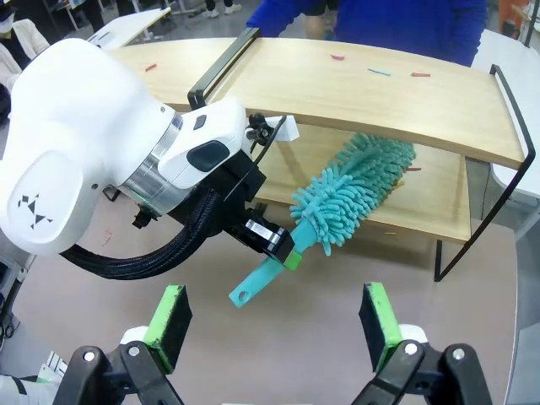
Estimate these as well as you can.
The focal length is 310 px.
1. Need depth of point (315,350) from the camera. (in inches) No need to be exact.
20 inches
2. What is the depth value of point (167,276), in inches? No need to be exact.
24 inches
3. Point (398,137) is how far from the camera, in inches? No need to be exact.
12 inches
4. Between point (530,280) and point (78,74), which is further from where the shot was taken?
point (530,280)
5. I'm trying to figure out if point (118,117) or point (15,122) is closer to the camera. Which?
point (15,122)
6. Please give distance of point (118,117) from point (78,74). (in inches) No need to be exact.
2 inches
